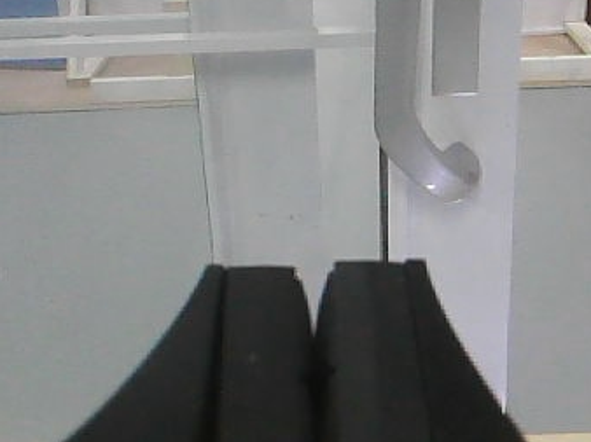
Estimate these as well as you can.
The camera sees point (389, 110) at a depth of 17.2 in.
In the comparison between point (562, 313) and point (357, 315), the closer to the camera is point (357, 315).
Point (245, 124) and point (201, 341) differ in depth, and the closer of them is point (201, 341).
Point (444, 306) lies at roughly 22.4 in from the camera.
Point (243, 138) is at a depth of 20.1 in.
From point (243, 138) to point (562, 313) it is 50.8 in.
